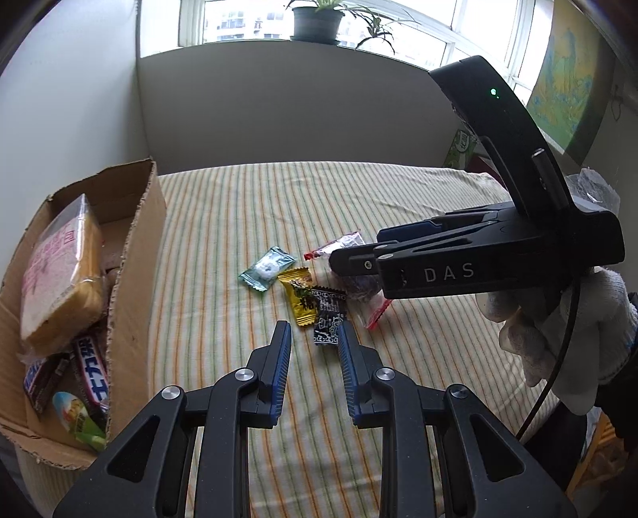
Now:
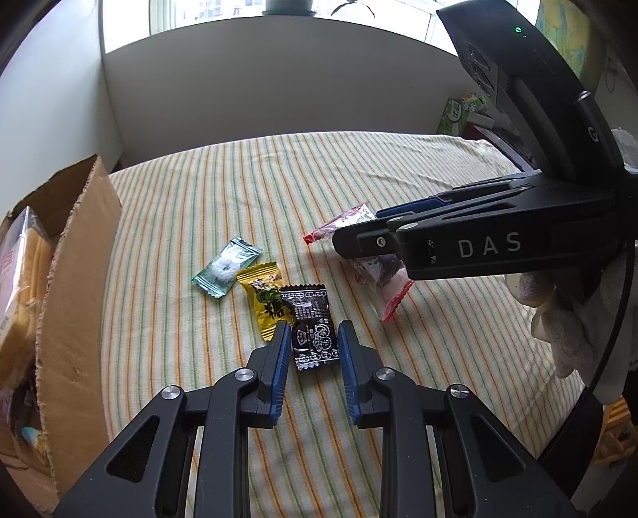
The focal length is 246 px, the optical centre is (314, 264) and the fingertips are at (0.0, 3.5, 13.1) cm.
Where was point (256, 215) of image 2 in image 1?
[290, 229]
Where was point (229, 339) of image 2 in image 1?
[269, 323]
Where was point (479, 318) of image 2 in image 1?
[465, 322]
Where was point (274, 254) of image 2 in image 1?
[306, 261]
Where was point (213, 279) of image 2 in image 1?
[257, 277]
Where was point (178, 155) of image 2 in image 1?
[217, 170]
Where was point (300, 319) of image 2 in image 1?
[327, 310]
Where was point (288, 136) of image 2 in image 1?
[315, 163]
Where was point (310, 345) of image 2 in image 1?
[327, 330]
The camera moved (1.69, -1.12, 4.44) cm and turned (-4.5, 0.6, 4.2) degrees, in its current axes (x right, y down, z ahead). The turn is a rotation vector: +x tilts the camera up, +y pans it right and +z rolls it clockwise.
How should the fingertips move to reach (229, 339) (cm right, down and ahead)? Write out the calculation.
In image 1: (269, 323)
Lens distortion: too large to triangulate
Estimated depth: about 12.6 cm
Right of the camera: about -4.7 cm
Down from the camera: about 4.2 cm
Offset = (right, down, depth) - fingertips = (-4.7, 4.2, 12.6) - (0.0, 3.5, 13.1) = (-4.7, 0.7, -0.5) cm
Between the fingers? maybe
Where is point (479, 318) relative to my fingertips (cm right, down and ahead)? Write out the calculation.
In image 1: (465, 322)
Lens distortion: large, but it mostly cancels out here
Without the rotation = (465, 322) rotated by (4.5, -0.6, -4.2) degrees = (463, 291)
Parallax in y = 291 - 318 = -27 px
Pixels from centre = 291 - 264 = 27 px
Depth = (focal length * move down - pixels from centre * move ahead) / parallax = (246 * (-1.12) - 27 * 4.44) / (-27) = (-275.52 - 119.88) / (-27) = -395.4 / (-27) = 14.6 cm
Right of the camera: about 12.0 cm
Down from the camera: about 4.0 cm
Offset = (right, down, depth) - fingertips = (12.0, 4.0, 14.6) - (0.0, 3.5, 13.1) = (12.0, 0.5, 1.5) cm
Between the fingers? no
